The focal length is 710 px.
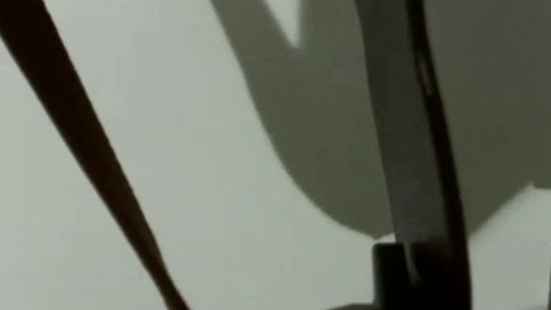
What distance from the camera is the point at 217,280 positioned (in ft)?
0.786

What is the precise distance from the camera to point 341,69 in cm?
23.4

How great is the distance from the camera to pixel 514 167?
0.218 metres

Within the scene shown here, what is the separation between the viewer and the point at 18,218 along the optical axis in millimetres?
260

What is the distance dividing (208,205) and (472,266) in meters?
0.090

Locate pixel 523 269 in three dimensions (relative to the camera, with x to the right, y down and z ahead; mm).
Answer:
(77, 36, 214)

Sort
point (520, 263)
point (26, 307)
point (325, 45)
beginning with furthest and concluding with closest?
point (26, 307)
point (325, 45)
point (520, 263)

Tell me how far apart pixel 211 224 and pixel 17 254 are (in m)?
0.072

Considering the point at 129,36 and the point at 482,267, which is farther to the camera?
the point at 129,36

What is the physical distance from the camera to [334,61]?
0.771 feet

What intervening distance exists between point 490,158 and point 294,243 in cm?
6.9

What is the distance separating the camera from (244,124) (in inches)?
9.51

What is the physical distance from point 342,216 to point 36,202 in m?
0.109

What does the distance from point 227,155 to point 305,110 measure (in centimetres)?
3.0

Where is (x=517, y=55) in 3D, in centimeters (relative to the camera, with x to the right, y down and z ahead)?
(7.6, -3.1, 22.0)

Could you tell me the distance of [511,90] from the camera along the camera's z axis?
22.0 cm

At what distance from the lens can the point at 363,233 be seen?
0.748 feet

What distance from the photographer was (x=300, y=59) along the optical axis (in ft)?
0.781

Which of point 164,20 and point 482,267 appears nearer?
point 482,267

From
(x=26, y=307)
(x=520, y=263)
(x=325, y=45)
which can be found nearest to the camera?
(x=520, y=263)

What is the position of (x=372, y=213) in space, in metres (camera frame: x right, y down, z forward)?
(0.032, 0.019, 0.228)

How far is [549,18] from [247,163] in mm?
107
